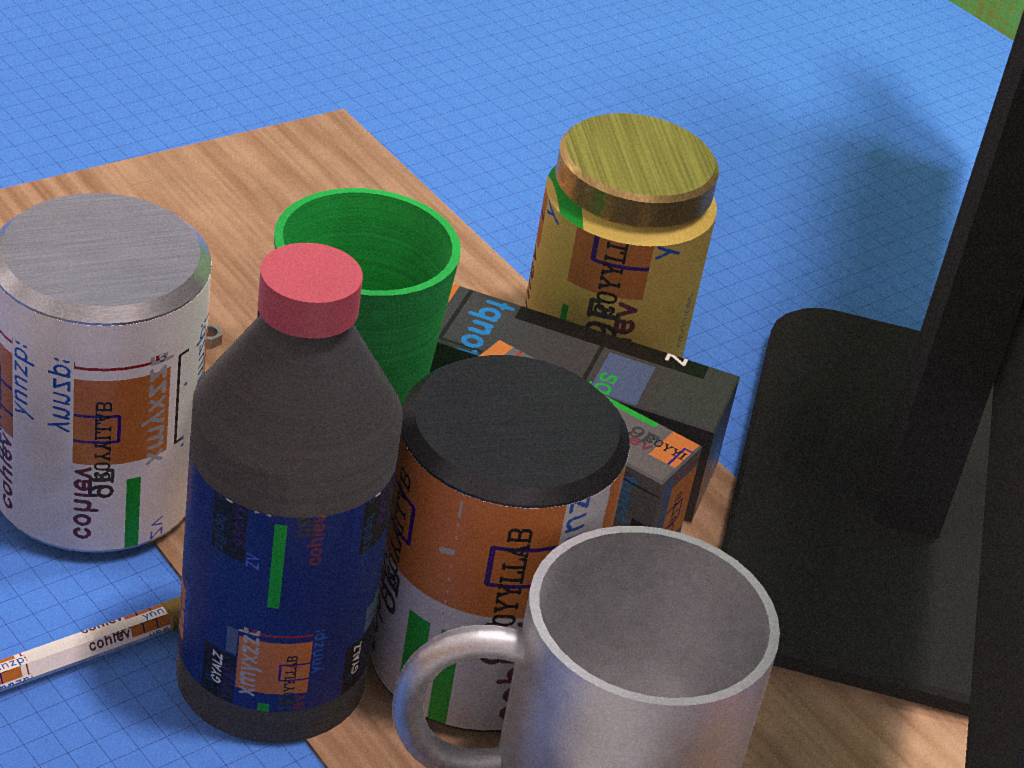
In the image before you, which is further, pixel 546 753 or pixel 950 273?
pixel 950 273

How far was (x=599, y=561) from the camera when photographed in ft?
2.217

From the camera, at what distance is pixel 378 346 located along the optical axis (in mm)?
741

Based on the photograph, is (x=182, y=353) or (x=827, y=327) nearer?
(x=182, y=353)

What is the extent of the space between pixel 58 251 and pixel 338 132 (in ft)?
1.009

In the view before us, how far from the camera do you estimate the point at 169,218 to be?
2.429ft

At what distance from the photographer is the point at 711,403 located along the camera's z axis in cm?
80.6

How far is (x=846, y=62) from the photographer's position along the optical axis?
3.723 feet

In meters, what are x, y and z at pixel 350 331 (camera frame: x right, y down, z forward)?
(-0.048, -0.016, 0.638)

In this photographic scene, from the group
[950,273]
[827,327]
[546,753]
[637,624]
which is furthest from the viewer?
[827,327]

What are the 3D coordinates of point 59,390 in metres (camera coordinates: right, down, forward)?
(-0.151, 0.002, 0.713)

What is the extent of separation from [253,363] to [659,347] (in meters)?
0.259

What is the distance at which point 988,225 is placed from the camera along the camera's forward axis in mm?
735

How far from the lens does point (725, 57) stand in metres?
1.121

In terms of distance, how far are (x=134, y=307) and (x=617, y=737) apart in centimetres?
21.4

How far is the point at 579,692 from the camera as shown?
0.622m

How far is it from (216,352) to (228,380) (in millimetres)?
226
